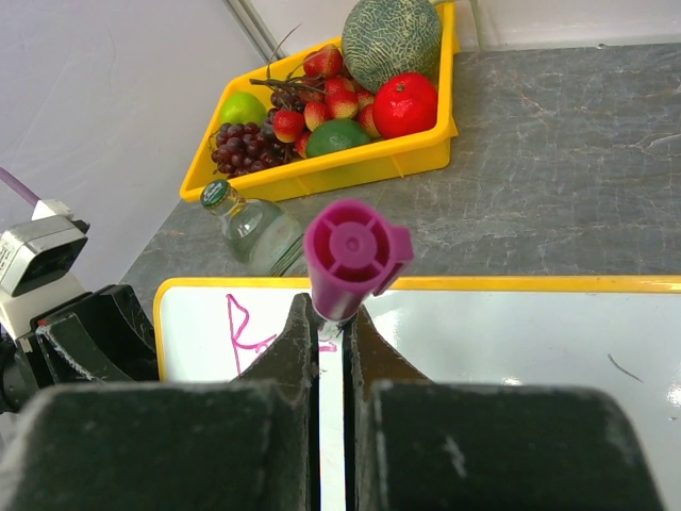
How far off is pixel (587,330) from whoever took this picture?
15 centimeters
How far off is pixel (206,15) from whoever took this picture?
71 centimeters
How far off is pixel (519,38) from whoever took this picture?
51 centimeters
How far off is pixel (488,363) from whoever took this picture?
17 centimeters
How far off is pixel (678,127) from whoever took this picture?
35 centimeters
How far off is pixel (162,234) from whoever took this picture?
66 centimeters
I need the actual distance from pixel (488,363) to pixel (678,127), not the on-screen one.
33 centimeters
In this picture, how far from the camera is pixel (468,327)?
17 centimeters
